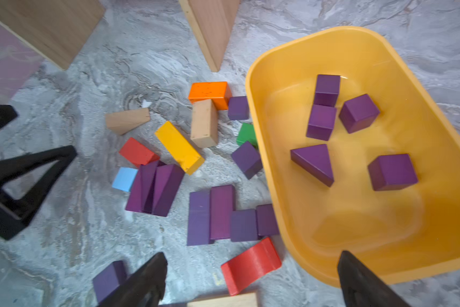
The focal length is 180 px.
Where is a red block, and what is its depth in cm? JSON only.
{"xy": [248, 266], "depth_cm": 19.4}
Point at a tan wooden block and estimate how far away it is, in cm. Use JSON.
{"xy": [203, 134], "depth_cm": 24.8}
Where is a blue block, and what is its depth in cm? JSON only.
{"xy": [126, 176], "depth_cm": 24.9}
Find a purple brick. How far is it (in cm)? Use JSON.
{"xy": [392, 170], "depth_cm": 18.4}
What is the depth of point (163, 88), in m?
0.339
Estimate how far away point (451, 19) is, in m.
0.272
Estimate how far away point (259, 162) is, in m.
0.226
